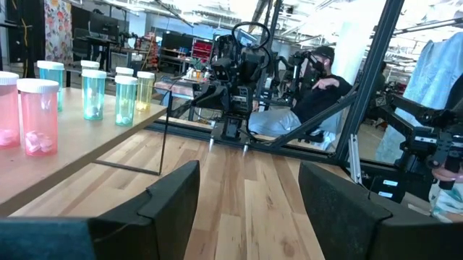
Relative to the claw's center line in the wrist camera, how far up or down is the pink bottle at (39, 89)? Reply in plain English.
On the wrist cam picture, the pink bottle at (39, 89) is away from where the fingers aim, vertically, by 25mm up.
How much more must the gripper move forward for its fingers to be level with the pink bottle at (39, 89)? Reply in plain English.
In the pointing direction, the distance still to close between the jaws and the pink bottle at (39, 89) is 83mm.
does the gripper need to shift right to line up with the pink bottle at (39, 89)
(Y/N)
N
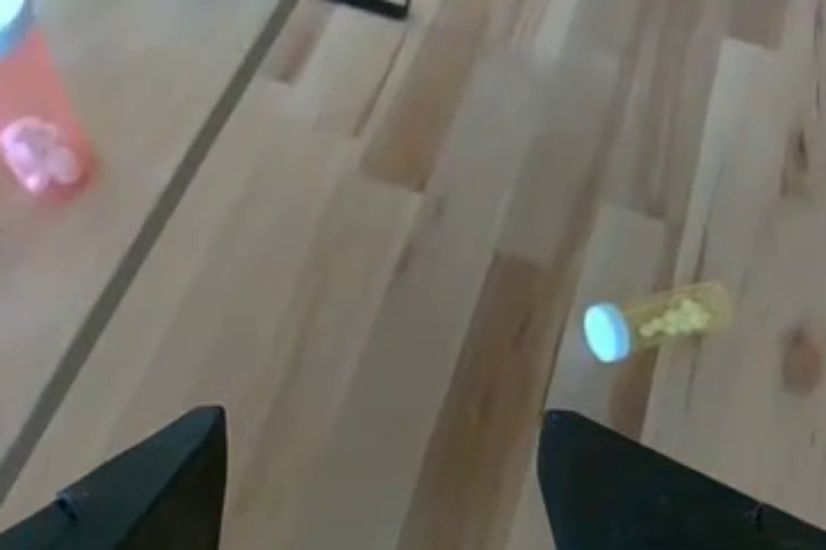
How much more must the gripper move forward for its fingers to be level with the yellow bottle? Reply in plain English.
In the pointing direction, the distance still to close between the jaws and the yellow bottle is 239mm.
does the gripper need to shift right to line up with the yellow bottle
(Y/N)
Y
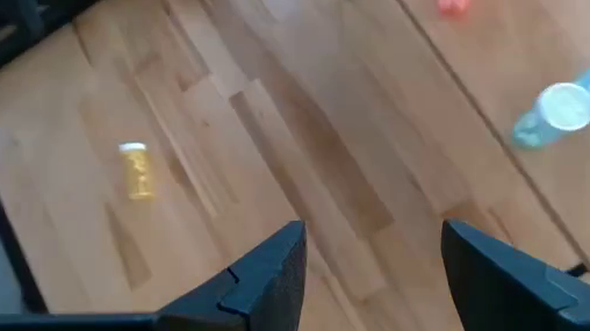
How much more must the gripper move forward for its fingers to be level with the white cap at (565, 101)? Reply in plain English.
In the pointing direction, the distance still to close between the jaws and the white cap at (565, 101) is 105mm.
does the gripper need to shift right to line up with the white cap at (565, 101)
(Y/N)
Y
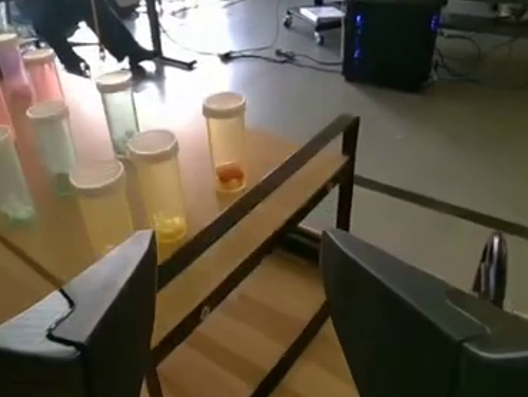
How much more must the gripper move forward for its fingers to be level with the white cap at (226, 103)? Reply in plain English.
In the pointing direction, the distance still to close between the jaws and the white cap at (226, 103) is 176mm.
